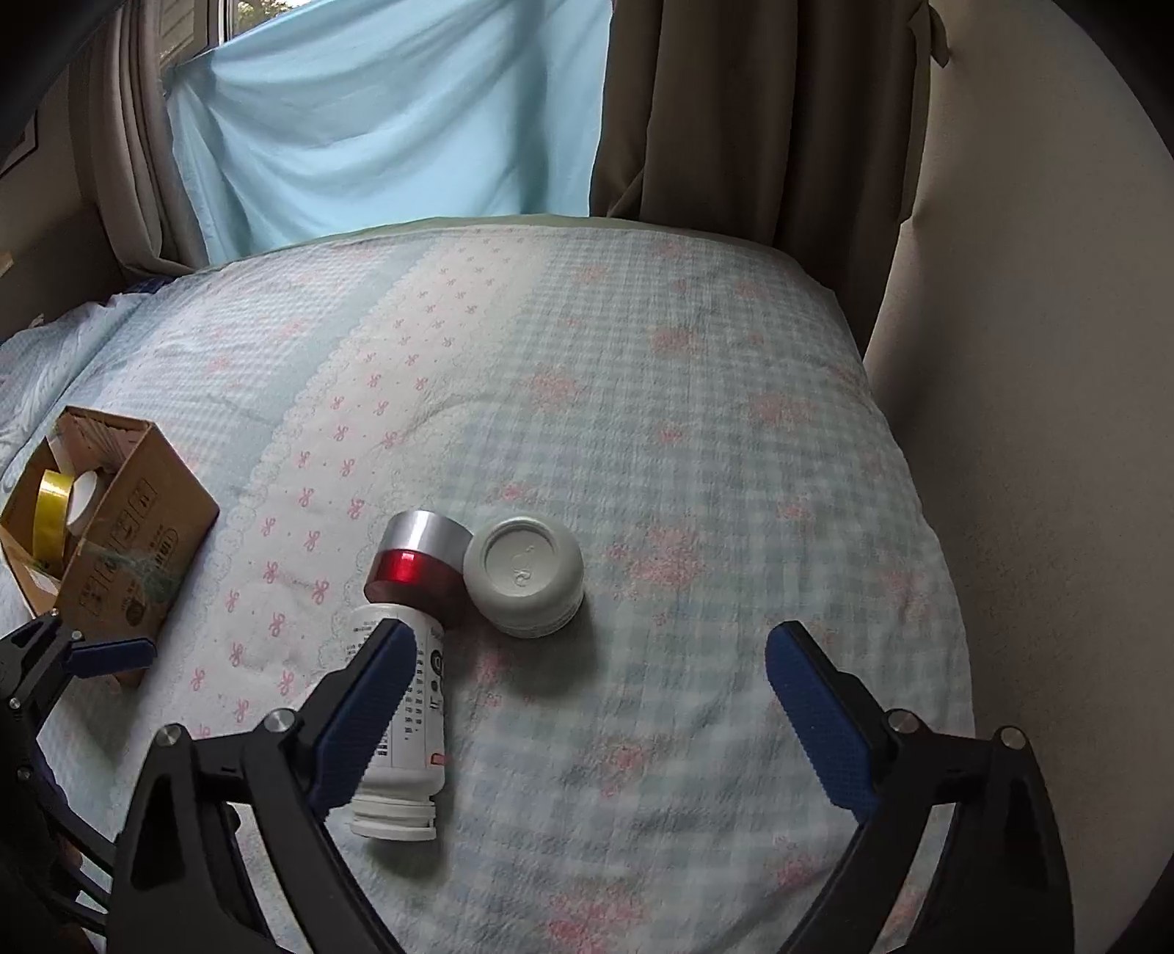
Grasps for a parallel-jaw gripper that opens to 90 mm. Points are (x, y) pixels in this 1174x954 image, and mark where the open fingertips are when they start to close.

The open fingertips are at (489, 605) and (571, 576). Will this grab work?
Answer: No

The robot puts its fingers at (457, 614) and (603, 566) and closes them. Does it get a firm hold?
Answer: Yes

